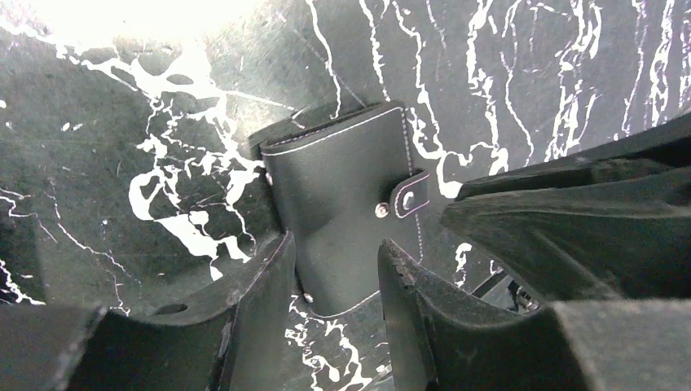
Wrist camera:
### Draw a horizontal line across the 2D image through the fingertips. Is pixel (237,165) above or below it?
above

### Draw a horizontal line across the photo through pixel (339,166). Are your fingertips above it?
no

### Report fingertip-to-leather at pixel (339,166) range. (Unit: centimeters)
3.6cm

